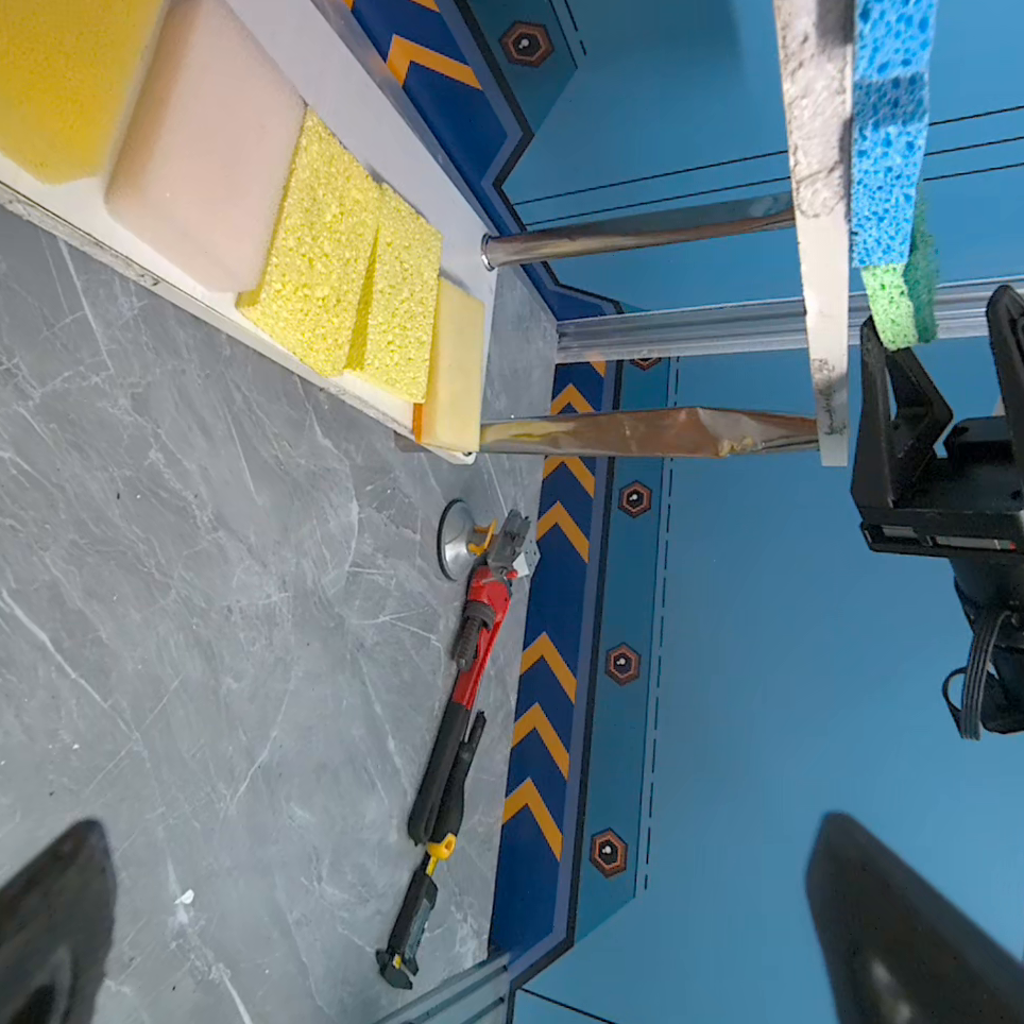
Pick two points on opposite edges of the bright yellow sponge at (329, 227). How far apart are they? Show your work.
Physical span ≈ 12.2 cm
Opposite edges: (285, 348), (355, 159)
Apparent span = √((355 - 285)² + (348 - 159)²) = 202 px
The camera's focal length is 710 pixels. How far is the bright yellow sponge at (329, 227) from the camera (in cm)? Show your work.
Distance = focal length · physical span / apparent span = 710 · 12.2 / 202 = 42.9 cm
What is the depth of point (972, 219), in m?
0.714
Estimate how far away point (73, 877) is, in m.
0.082
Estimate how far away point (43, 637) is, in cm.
35.1
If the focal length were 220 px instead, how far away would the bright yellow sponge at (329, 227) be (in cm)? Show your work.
Distance = focal length · physical span / apparent span = 220 · 12.2 / 202 = 13.3 cm
